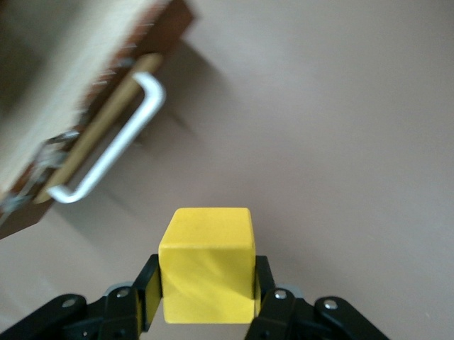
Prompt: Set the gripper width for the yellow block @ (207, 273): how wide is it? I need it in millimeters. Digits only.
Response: 48

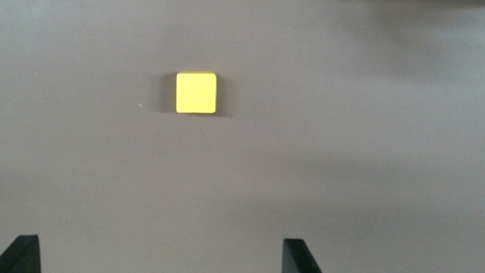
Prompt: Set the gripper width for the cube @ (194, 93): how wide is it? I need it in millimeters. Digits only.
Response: 51

